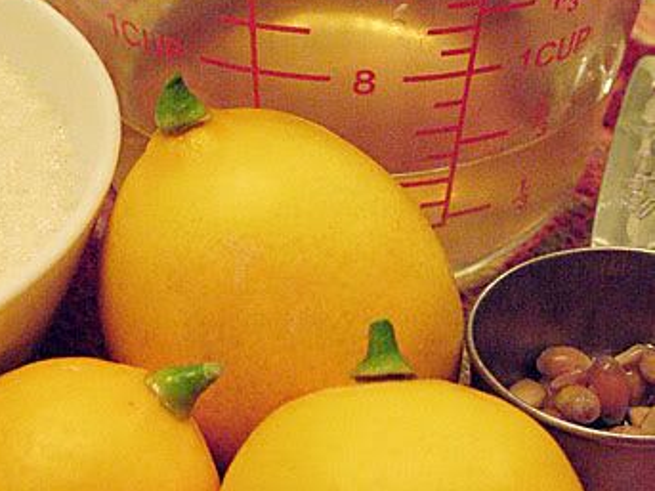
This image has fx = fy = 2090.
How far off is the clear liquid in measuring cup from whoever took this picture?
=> 40.5 centimeters
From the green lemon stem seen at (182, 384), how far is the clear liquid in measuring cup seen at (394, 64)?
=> 9.8 centimeters
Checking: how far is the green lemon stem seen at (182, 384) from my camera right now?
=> 33.4 centimeters
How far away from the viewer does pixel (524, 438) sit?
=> 32.3 centimeters
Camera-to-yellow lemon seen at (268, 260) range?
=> 34.7 centimeters
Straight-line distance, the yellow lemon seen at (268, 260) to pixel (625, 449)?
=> 6.7 centimeters
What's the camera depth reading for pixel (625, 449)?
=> 34.6 centimeters
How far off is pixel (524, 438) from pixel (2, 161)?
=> 11.3 centimeters
